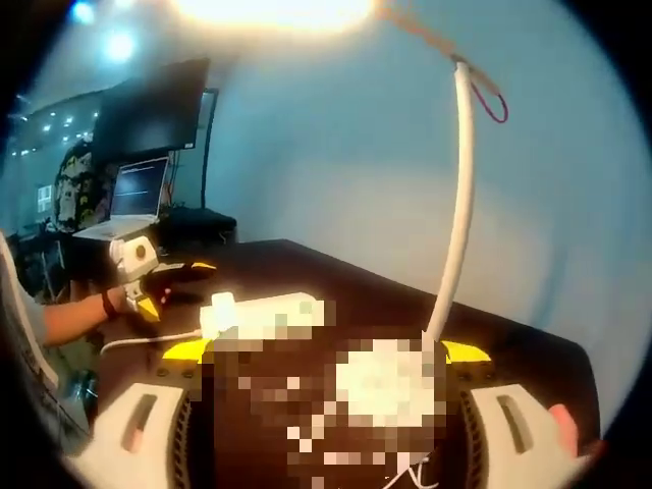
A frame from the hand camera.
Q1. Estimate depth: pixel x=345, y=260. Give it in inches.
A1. 27.8 in

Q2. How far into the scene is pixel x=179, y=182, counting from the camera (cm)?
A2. 204.2 cm

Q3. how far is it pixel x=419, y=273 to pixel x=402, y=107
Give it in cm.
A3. 46.0 cm

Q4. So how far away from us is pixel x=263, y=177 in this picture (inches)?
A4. 42.4 in

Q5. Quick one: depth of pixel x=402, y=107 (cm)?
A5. 48.2 cm

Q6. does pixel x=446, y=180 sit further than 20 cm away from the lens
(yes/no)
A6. yes

